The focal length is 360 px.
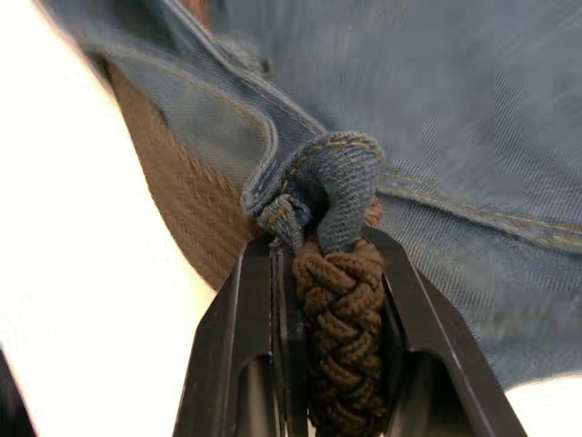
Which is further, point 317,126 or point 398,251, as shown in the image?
point 317,126

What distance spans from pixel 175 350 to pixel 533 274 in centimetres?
13.3

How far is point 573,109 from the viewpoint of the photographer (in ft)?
0.41

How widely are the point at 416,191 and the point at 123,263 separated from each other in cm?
13.4

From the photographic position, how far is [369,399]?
6.0 cm

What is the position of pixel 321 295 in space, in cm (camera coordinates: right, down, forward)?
(0.6, 1.5, 6.3)

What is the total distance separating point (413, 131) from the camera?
5.10 inches

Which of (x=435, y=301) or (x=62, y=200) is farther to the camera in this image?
(x=62, y=200)

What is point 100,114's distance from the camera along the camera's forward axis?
201 mm

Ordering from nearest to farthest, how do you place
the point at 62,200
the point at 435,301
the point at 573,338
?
the point at 435,301
the point at 573,338
the point at 62,200

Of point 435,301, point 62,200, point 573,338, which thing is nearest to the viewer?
point 435,301

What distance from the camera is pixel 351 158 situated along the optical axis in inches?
2.74

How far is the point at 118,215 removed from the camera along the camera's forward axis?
17.6 centimetres

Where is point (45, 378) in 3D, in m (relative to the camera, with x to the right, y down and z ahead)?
(-0.111, 0.077, 0.159)

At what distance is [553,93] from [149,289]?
0.18 metres

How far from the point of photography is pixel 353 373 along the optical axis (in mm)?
60

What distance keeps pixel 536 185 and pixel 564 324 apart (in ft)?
0.15

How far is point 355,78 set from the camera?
0.464ft

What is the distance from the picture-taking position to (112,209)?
0.588ft

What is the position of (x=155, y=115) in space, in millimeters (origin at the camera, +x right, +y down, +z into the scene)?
(-56, -40, 149)

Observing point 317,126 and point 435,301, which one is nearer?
point 435,301

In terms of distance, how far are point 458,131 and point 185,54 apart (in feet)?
0.37

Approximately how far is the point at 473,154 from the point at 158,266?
13.6 cm
